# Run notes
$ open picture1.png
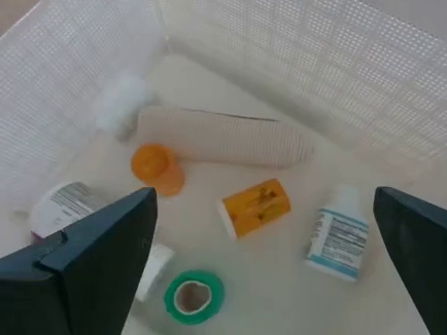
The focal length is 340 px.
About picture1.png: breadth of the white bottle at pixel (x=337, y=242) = 2.0 in
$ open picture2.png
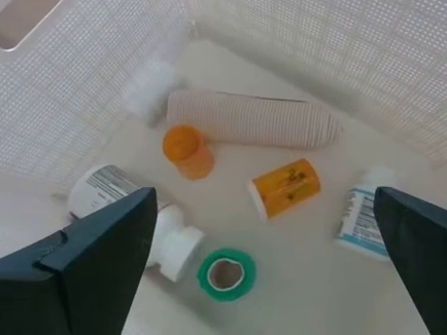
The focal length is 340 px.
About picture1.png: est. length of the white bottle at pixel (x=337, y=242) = 3.5 in
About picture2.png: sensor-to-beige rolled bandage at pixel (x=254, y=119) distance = 14.6 in
